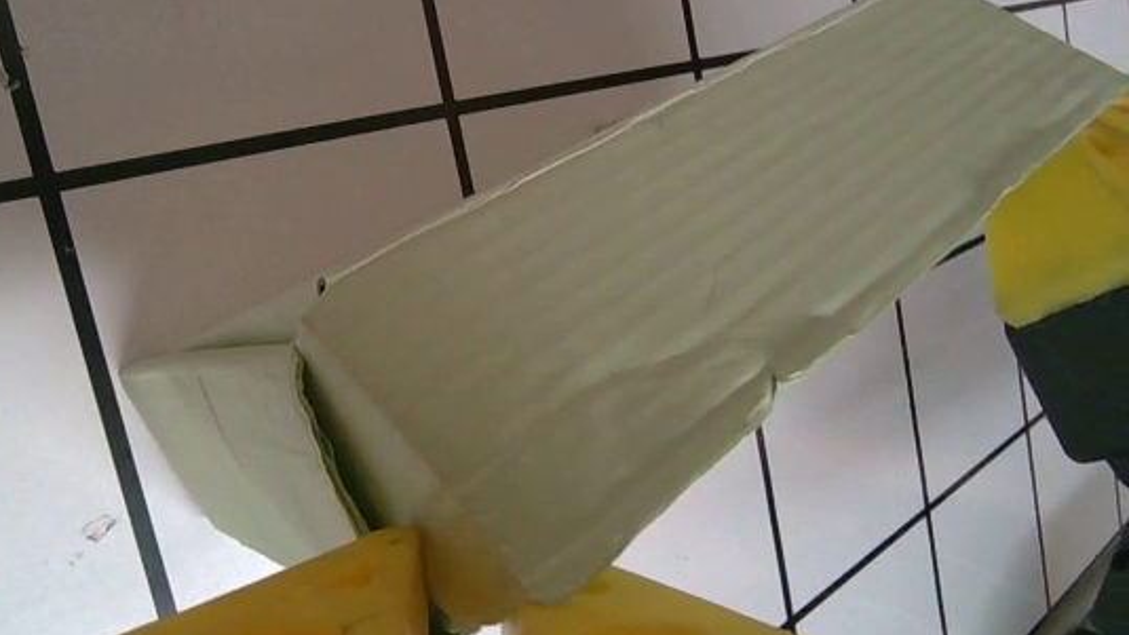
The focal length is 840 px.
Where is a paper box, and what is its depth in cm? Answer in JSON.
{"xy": [522, 378], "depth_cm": 9.2}
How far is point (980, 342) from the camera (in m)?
0.379
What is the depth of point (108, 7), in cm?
17.1
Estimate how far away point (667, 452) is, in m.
0.087
